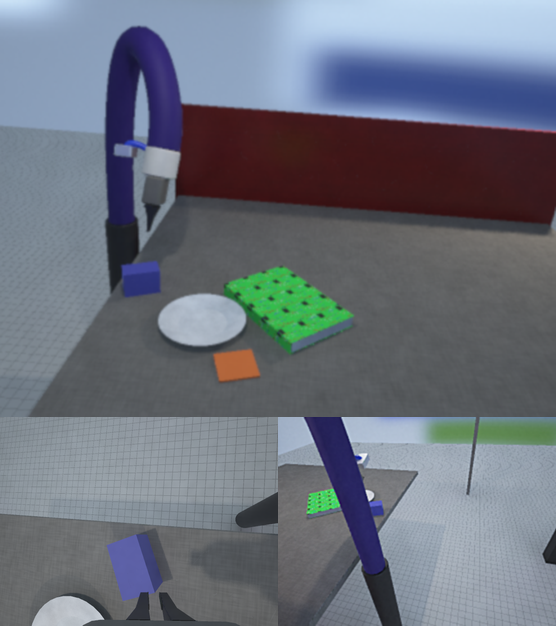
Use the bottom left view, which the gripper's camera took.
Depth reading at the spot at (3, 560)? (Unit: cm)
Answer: approx. 37.4 cm
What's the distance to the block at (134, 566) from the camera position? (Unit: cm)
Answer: approx. 22.9 cm
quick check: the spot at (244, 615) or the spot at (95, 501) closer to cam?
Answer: the spot at (244, 615)
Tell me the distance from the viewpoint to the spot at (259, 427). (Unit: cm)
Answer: approx. 97.0 cm
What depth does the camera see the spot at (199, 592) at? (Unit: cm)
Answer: approx. 25.4 cm
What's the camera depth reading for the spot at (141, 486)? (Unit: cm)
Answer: approx. 115.5 cm
